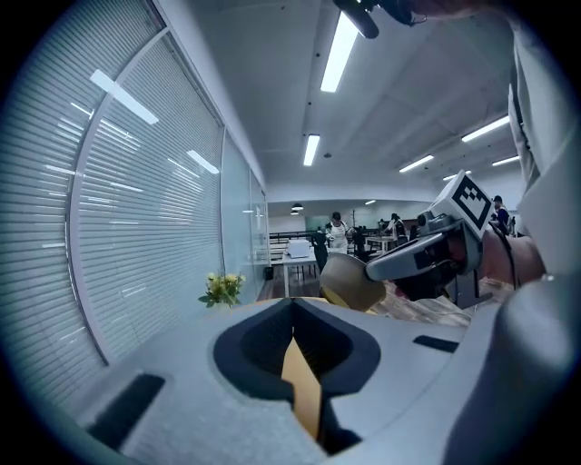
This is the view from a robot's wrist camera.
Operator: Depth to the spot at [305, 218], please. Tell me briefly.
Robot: From where the picture was taken, the spot at [305, 218] is about 5.48 m away.
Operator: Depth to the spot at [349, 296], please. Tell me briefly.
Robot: From where the picture was taken, the spot at [349, 296] is about 0.16 m away.
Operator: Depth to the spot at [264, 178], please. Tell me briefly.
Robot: From where the picture was taken, the spot at [264, 178] is about 4.24 m away.
